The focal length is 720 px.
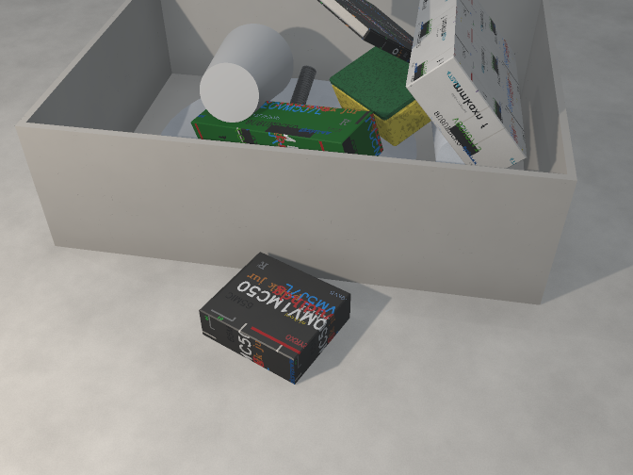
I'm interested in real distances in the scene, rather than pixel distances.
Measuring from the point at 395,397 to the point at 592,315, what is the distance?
172 mm

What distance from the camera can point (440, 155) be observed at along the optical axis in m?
0.62

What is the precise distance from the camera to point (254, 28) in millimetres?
674

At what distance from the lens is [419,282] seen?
55.9 cm

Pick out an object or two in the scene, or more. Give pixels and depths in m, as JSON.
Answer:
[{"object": "sponge", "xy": [381, 94], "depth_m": 0.631}, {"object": "box", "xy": [276, 316], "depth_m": 0.508}, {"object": "cup", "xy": [246, 73], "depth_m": 0.606}, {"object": "book", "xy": [372, 25], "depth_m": 0.516}]

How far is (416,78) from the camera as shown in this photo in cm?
48.2

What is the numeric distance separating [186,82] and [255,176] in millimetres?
330

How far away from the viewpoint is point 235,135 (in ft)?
2.07

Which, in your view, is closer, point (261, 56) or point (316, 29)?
point (261, 56)

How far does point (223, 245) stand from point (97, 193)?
0.11 m

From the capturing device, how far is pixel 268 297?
521 mm

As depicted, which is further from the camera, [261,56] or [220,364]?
[261,56]

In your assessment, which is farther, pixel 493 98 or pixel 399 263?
pixel 399 263

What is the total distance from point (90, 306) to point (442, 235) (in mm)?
274

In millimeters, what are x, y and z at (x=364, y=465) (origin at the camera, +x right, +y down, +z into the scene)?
(30, 143, 452)

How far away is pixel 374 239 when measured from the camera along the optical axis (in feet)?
1.76

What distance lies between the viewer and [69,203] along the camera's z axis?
0.57 meters

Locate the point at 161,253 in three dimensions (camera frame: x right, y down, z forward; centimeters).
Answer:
(-12.8, 1.4, 58.9)
